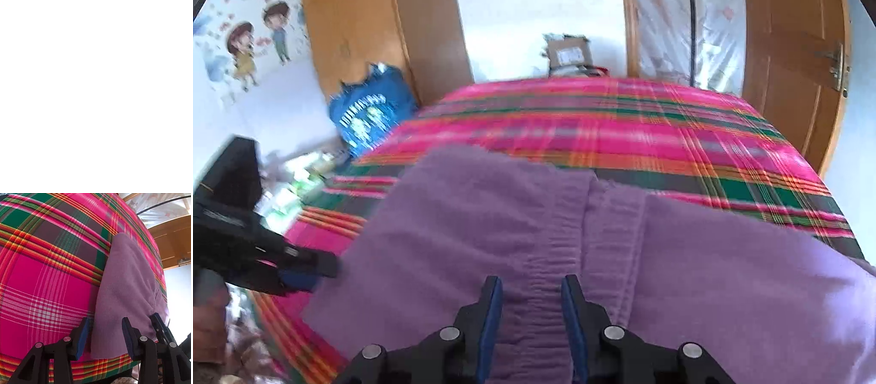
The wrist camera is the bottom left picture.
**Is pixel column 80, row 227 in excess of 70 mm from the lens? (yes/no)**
yes

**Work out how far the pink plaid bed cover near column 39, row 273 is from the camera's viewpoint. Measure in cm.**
approximately 10.1 cm

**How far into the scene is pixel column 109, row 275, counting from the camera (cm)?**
approximately 13.6 cm

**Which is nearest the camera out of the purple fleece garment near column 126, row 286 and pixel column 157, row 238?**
the purple fleece garment near column 126, row 286

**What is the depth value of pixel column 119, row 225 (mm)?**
approximately 253 mm

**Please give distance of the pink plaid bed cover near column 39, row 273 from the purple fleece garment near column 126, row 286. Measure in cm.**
approximately 11.6 cm

